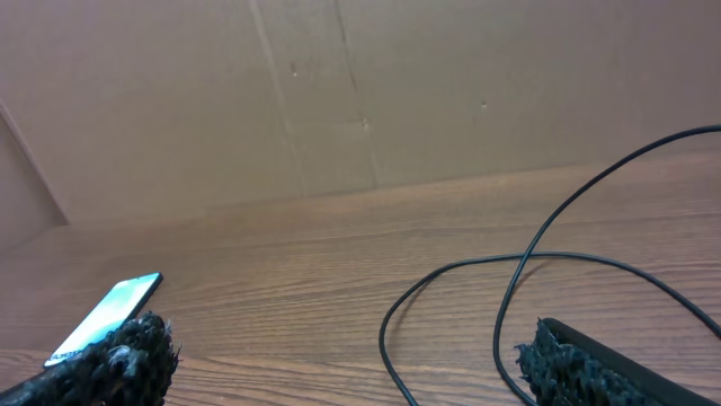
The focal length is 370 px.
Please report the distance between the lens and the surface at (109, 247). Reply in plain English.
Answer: Somewhere near 71.6 centimetres.
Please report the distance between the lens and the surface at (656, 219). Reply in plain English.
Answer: Somewhere near 40.6 centimetres.
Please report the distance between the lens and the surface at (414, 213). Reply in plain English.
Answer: Somewhere near 55.0 centimetres.
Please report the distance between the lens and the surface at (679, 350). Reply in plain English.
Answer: Somewhere near 26.7 centimetres.
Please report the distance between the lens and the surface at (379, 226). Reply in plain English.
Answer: Somewhere near 54.3 centimetres.
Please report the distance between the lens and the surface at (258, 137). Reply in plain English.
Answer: Somewhere near 66.6 centimetres.
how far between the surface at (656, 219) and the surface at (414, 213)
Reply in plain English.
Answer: Approximately 28.9 centimetres.
